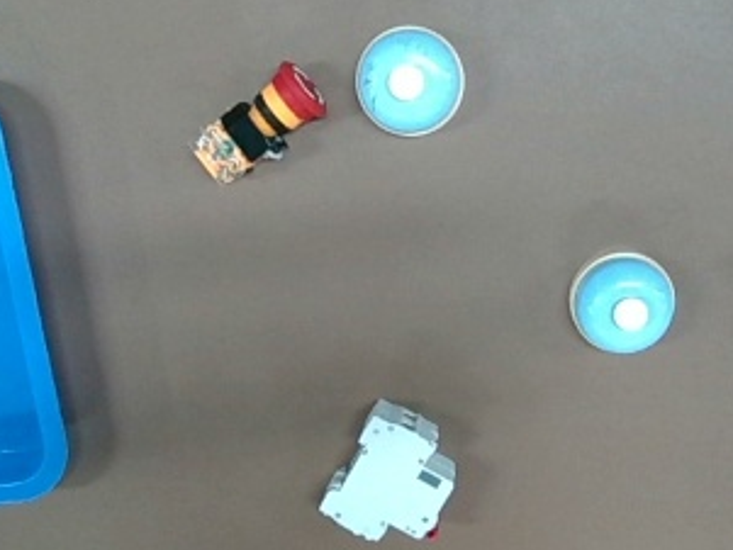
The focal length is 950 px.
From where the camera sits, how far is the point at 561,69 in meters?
0.56

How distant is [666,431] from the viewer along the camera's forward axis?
0.59 metres

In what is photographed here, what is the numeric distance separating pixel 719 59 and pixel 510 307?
0.20 m

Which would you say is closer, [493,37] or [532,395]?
[493,37]

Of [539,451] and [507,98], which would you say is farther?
[539,451]

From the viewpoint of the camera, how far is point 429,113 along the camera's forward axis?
0.54 metres

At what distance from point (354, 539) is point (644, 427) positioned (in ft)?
0.68

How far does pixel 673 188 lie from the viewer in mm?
565

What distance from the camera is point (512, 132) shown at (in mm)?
570

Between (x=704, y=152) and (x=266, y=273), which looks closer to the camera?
(x=704, y=152)

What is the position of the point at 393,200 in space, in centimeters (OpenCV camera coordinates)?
(1.8, -4.6, 58.7)

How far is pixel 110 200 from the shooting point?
60.5cm

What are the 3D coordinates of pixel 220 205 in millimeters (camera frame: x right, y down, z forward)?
(-89, -43, 599)

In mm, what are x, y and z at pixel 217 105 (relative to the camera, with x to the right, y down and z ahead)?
(-89, -103, 587)

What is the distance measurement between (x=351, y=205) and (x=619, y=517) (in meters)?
0.27

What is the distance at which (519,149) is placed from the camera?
0.57 metres

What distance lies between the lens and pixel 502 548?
62.1 centimetres

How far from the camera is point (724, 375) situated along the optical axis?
0.58 metres

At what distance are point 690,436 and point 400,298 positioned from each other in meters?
0.21

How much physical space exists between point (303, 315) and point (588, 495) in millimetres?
221

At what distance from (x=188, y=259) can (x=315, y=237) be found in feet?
0.27
